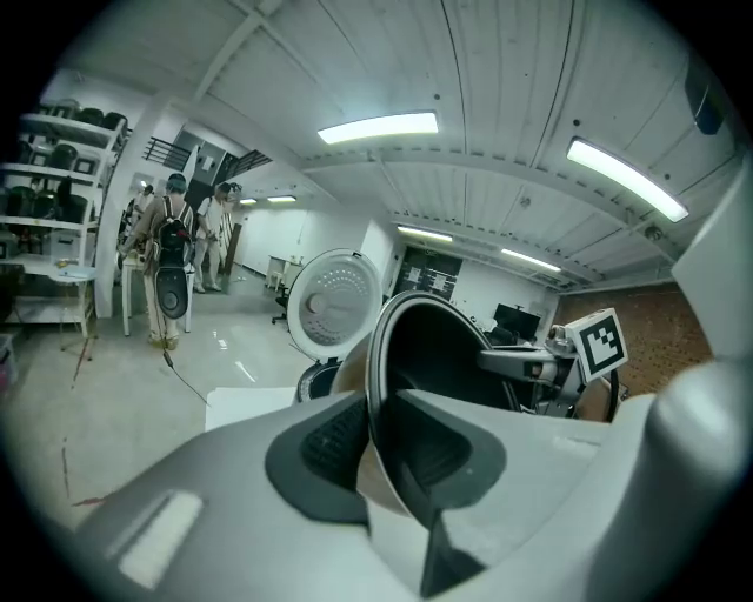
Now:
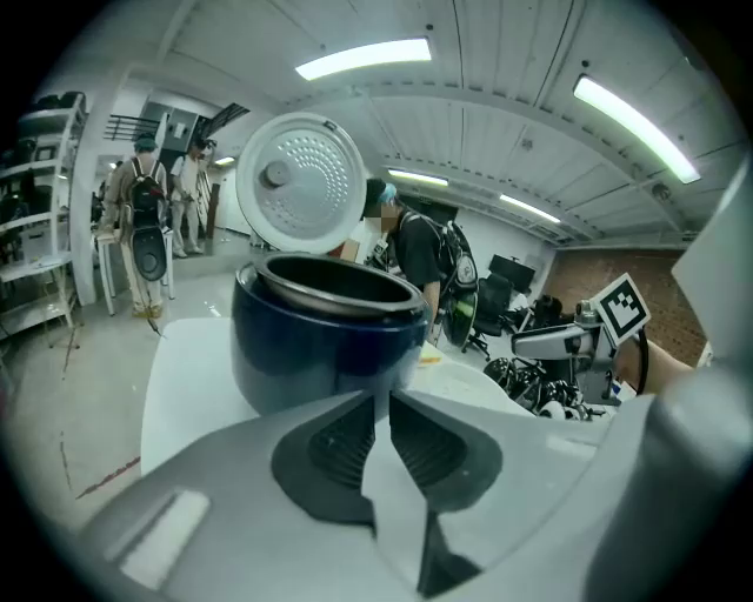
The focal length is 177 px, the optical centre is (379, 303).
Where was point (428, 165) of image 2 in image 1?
[434, 221]
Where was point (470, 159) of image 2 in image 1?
[472, 216]
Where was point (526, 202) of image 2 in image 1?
[526, 254]
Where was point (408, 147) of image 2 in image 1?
[416, 206]
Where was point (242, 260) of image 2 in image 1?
[256, 301]
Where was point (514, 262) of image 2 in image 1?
[519, 310]
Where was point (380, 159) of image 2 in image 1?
[390, 215]
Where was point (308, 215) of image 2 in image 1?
[331, 324]
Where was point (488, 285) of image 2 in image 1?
[493, 335]
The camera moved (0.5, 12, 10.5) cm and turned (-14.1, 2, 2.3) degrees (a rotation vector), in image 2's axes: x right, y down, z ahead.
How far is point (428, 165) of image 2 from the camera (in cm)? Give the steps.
Match in image 1: (434, 221)
Lens distortion: too large to triangulate
Depth ≈ 293.8 cm
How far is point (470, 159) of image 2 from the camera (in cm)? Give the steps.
Match in image 1: (472, 216)
Lens distortion: too large to triangulate
Depth ≈ 229.6 cm
